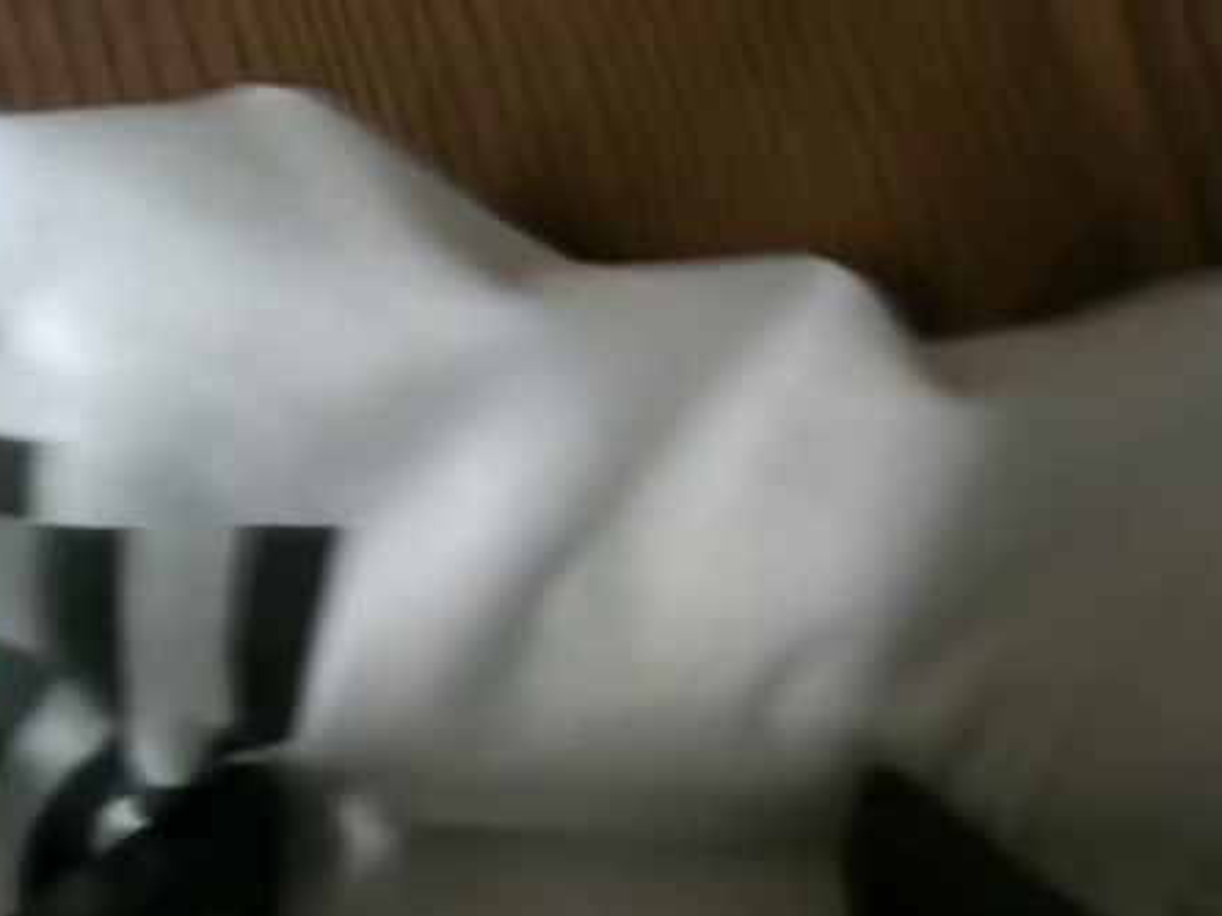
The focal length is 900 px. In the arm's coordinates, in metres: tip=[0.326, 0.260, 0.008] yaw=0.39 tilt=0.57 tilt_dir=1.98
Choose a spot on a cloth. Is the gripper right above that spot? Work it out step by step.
Cloth: pixel (759, 542)
Spot straight below the gripper: (543, 802)
Gap right in the picture ≈ 0.024 m
Gap up in the picture ≈ 0.030 m
Picture right, in the arm's axes = (cos(yaw), sin(yaw)) = (cos(0.39), sin(0.39)) = (0.925, 0.380)
Picture up, in the arm's axes = (-sin(yaw), cos(yaw)) = (-0.380, 0.925)
Move = gap right × picture right + gap up × picture up = 0.024 × (0.925, 0.380) + 0.030 × (-0.380, 0.925) = (0.011, 0.037) m
Target = tip + move = (0.326, 0.260) + (0.011, 0.037) = (0.337, 0.297) m
Length of the move = √(0.011² + 0.037²) = 0.039 m
Lined up (within 0.02 m)? 0.039 ≥ 0.02, so no
